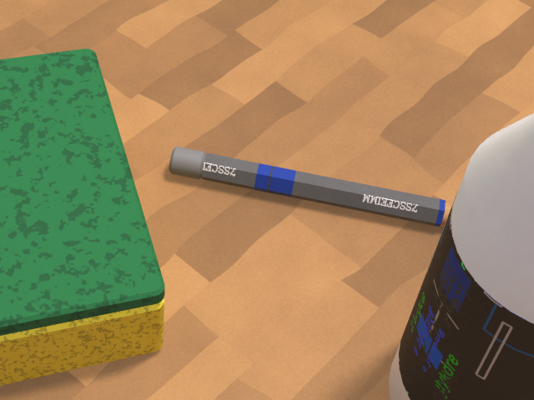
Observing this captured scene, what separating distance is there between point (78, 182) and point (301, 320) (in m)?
0.081

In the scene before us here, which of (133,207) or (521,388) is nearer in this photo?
(521,388)

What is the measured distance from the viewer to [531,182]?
0.202 m

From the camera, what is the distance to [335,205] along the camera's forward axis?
32.8 cm

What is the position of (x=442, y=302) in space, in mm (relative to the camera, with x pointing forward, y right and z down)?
(235, 43, 25)

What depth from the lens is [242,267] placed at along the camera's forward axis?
1.013 ft

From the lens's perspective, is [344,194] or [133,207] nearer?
[133,207]

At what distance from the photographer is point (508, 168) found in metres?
0.208

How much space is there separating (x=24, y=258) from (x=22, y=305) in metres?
0.015

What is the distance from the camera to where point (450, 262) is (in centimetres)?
22.7

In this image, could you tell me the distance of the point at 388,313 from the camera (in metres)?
0.303

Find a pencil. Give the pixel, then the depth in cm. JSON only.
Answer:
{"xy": [309, 187], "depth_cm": 32.3}

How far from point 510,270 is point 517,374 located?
0.111ft

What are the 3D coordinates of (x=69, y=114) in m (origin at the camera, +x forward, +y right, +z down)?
(0.301, -0.062, -0.027)

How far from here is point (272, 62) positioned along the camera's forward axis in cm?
37.4

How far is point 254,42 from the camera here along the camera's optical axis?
15.00 inches

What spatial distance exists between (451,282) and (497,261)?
22 mm

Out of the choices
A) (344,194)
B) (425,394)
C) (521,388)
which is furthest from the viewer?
(344,194)
